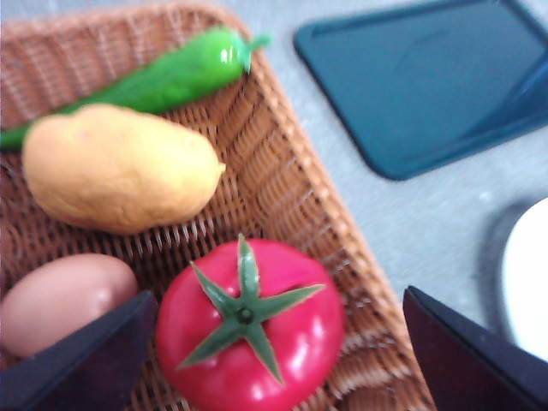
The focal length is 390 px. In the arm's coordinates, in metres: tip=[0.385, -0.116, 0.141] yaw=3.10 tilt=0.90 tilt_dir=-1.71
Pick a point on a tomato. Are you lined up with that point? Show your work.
Tomato: at (250, 325)
Spot straight below the gripper: (273, 325)
Error right in the picture ≈ -0.009 m
Error up in the picture ≈ 0.000 m
Picture right, in the arm's axes = (cos(yaw), sin(yaw)) = (cos(3.10), sin(3.10)) = (-0.999, 0.042)
Picture up, in the arm's axes = (-sin(yaw), cos(yaw)) = (-0.042, -0.999)
Move = error right · picture right + error up · picture up = -0.009 · (-0.999, 0.042) + 0.000 · (-0.042, -0.999) = (0.009, 0.000) m
Goal = tip + move = (0.385, -0.116) + (0.009, 0.000) = (0.394, -0.116) m
Length of the move = √(0.009² + 0.000²) = 0.009 m
Lined up (within 0.02 m)? 0.009 < 0.02, so yes
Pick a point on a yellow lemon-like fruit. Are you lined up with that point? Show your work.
Yellow lemon-like fruit: at (121, 167)
Spot straight below the gripper: (273, 325)
Error right in the picture ≈ -0.072 m
Error up in the picture ≈ 0.071 m
Picture right, in the arm's axes = (cos(yaw), sin(yaw)) = (cos(3.10), sin(3.10)) = (-0.999, 0.042)
Picture up, in the arm's axes = (-sin(yaw), cos(yaw)) = (-0.042, -0.999)
Move = error right · picture right + error up · picture up = -0.072 · (-0.999, 0.042) + 0.071 · (-0.042, -0.999) = (0.069, -0.074) m
Goal = tip + move = (0.385, -0.116) + (0.069, -0.074) = (0.454, -0.190) m
Length of the move = √(0.069² + (-0.074)²) = 0.101 m
Lined up (within 0.02 m)? 0.101 ≥ 0.02, so no
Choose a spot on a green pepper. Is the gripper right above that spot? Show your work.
Green pepper: at (167, 79)
Spot straight below the gripper: (273, 325)
Error right in the picture ≈ -0.061 m
Error up in the picture ≈ 0.139 m
Picture right, in the arm's axes = (cos(yaw), sin(yaw)) = (cos(3.10), sin(3.10)) = (-0.999, 0.042)
Picture up, in the arm's axes = (-sin(yaw), cos(yaw)) = (-0.042, -0.999)
Move = error right · picture right + error up · picture up = -0.061 · (-0.999, 0.042) + 0.139 · (-0.042, -0.999) = (0.055, -0.141) m
Goal = tip + move = (0.385, -0.116) + (0.055, -0.141) = (0.440, -0.257) m
Length of the move = √(0.055² + (-0.141)²) = 0.151 m
Lined up (within 0.02 m)? 0.151 ≥ 0.02, so no
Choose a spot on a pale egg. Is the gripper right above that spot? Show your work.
Pale egg: at (64, 298)
Spot straight below the gripper: (273, 325)
Error right in the picture ≈ -0.089 m
Error up in the picture ≈ 0.015 m
Picture right, in the arm's axes = (cos(yaw), sin(yaw)) = (cos(3.10), sin(3.10)) = (-0.999, 0.042)
Picture up, in the arm's axes = (-sin(yaw), cos(yaw)) = (-0.042, -0.999)
Move = error right · picture right + error up · picture up = -0.089 · (-0.999, 0.042) + 0.015 · (-0.042, -0.999) = (0.088, -0.019) m
Goal = tip + move = (0.385, -0.116) + (0.088, -0.019) = (0.473, -0.135) m
Length of the move = √(0.088² + (-0.019)²) = 0.090 m
Lined up (within 0.02 m)? 0.090 ≥ 0.02, so no
